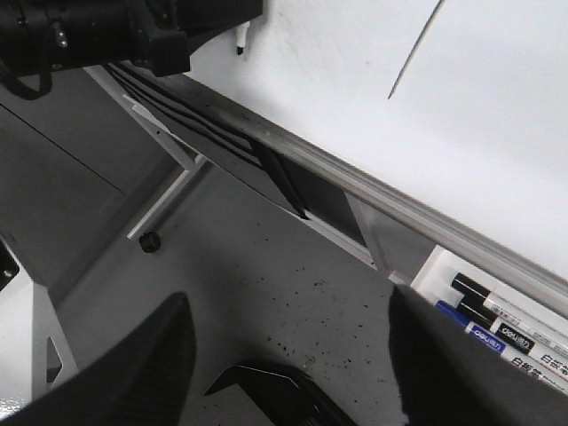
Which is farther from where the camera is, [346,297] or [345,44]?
[346,297]

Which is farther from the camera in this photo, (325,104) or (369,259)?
(369,259)

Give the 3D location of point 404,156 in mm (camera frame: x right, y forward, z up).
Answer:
(72, 269, 29)

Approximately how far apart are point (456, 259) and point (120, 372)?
1.236ft

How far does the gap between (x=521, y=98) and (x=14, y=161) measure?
111.9 centimetres

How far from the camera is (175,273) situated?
1.317 m

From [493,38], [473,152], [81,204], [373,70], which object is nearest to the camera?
[493,38]

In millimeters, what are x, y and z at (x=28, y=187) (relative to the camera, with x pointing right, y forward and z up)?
(-650, 1101, 40)

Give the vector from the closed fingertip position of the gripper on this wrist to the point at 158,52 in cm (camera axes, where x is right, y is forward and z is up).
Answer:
(-6.7, 10.8, 10.9)

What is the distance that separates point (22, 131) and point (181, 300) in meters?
1.093

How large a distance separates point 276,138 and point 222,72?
0.251ft

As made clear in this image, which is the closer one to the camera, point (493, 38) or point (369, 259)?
point (493, 38)

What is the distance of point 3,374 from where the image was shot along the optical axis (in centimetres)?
46.7

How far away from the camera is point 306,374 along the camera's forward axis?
1070mm

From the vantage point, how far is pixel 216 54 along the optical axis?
14.02 inches

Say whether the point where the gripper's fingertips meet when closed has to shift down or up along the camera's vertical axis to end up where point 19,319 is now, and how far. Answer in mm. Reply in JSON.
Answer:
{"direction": "down", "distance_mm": 93}

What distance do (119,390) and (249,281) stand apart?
46.39 inches

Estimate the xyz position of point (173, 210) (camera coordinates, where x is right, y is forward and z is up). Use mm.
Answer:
(-372, 1419, -23)

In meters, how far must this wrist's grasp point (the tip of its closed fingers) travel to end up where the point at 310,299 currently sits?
1.060

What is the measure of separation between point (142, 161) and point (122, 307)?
44.6 cm

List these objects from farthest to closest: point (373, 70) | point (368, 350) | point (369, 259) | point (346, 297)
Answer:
point (346, 297) > point (368, 350) > point (369, 259) > point (373, 70)

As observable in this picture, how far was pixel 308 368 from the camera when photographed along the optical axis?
1.075m

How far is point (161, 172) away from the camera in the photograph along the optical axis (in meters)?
1.391

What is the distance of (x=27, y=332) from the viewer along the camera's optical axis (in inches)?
18.55

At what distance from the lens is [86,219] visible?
1285mm

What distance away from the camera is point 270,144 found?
1.123ft

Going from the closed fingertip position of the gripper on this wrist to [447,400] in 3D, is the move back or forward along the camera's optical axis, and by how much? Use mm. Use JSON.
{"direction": "back", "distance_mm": 41}
